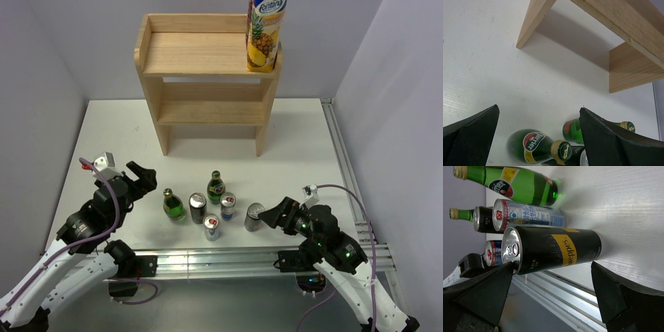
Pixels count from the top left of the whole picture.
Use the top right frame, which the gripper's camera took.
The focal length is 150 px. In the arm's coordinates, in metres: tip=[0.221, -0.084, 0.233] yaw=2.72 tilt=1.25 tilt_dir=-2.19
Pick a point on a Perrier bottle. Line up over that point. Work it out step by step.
Perrier bottle: pixel (533, 147)
Spot straight below the gripper: (490, 126)
Offset right in the image ≈ 0.046 m
Offset up in the image ≈ -0.039 m
Image right, in the arm's axes = (cos(yaw), sin(yaw)) = (cos(2.72), sin(2.72)) = (-0.912, 0.409)
Image up, in the arm's axes = (-sin(yaw), cos(yaw)) = (-0.409, -0.912)
Move = offset right × image right + offset up × image up = 0.046 × (-0.912, 0.409) + (-0.039) × (-0.409, -0.912) = (-0.026, 0.054) m
Goal = tip + move = (0.221, -0.084) + (-0.026, 0.054) = (0.195, -0.030) m
Distance to move = √((-0.026)² + 0.054²) = 0.060 m
Lined up before the move (within 0.02 m)? 0.060 ≥ 0.02, so no
